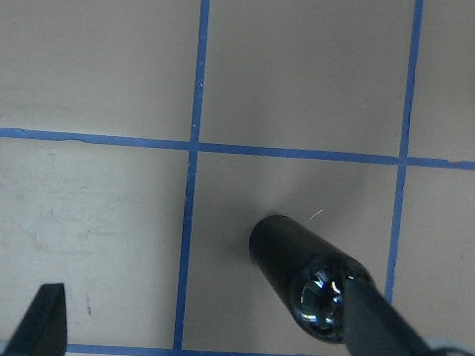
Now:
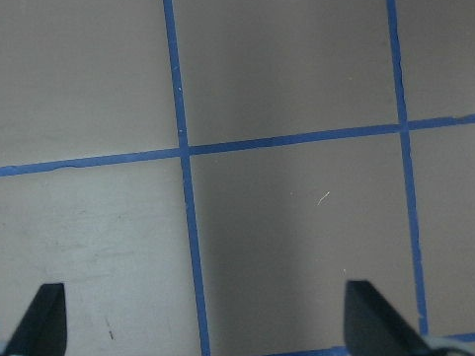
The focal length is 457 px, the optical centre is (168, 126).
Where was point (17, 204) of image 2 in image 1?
[18, 168]
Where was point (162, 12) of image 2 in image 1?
[198, 6]
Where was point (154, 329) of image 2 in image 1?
[132, 312]
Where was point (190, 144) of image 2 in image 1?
[200, 140]
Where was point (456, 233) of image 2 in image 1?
[429, 267]
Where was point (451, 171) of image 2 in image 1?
[436, 210]
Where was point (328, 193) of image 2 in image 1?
[321, 210]
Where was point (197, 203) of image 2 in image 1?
[196, 198]
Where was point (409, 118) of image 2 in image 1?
[409, 154]
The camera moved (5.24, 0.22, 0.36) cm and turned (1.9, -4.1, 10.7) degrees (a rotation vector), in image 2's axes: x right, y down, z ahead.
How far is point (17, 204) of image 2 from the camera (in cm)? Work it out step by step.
In image 1: (18, 168)
Lens distortion: small
Without the rotation = (18, 168) rotated by (-1.9, 4.1, -10.7) degrees = (64, 206)
Disparity in x = 64 - 17 = 47 px
Pixels from centre = 64 - 168 = -104 px
Depth = (focal length * move right - pixels from centre * move ahead) / disparity = (457 * 5.24 - (-104) * 0.36) / 47 = (2394.68 - (-37.44)) / 47 = 2432.12 / 47 = 51.7 cm
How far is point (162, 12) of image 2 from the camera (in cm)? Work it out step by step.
In image 1: (198, 6)
Lens distortion: small
Without the rotation = (198, 6) rotated by (-1.9, 4.1, -10.7) degrees = (209, 15)
Disparity in x = 209 - 162 = 47 px
Pixels from centre = 209 - 168 = 41 px
Depth = (focal length * move right - pixels from centre * move ahead) / disparity = (457 * 5.24 - 41 * 0.36) / 47 = (2394.68 - 14.76) / 47 = 2379.92 / 47 = 50.6 cm
